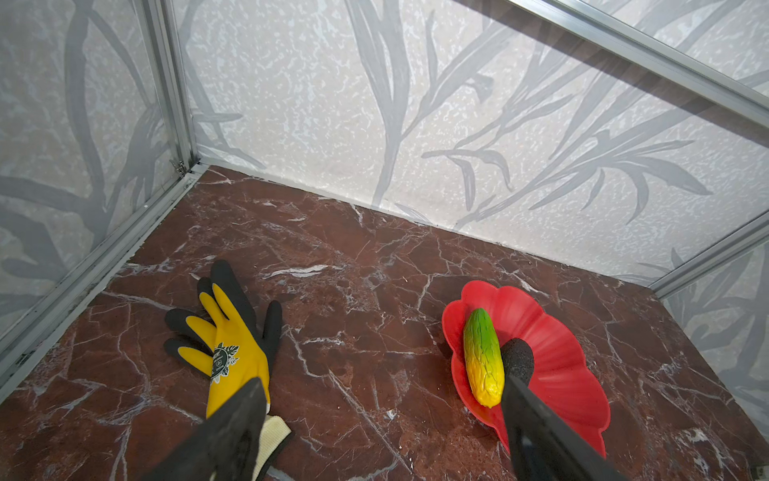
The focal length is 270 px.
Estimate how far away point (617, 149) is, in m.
0.52
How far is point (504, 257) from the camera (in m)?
0.61
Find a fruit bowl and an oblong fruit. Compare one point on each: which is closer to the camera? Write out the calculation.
Fruit bowl: at (564, 383), depth ~ 41.7 cm
Oblong fruit: at (484, 366), depth ~ 36.4 cm
Depths: 36.4 < 41.7
Closer to the camera: oblong fruit
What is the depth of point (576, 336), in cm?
52.4
